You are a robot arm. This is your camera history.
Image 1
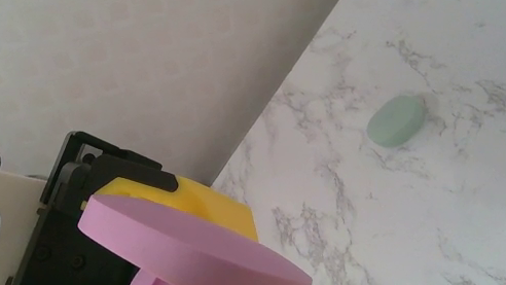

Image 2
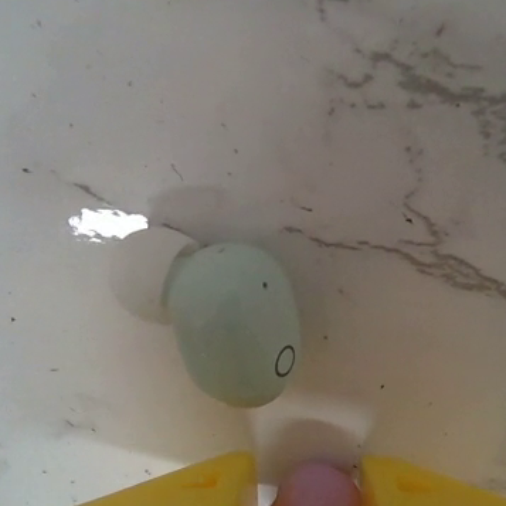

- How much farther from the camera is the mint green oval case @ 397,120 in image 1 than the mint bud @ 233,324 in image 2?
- 360 mm
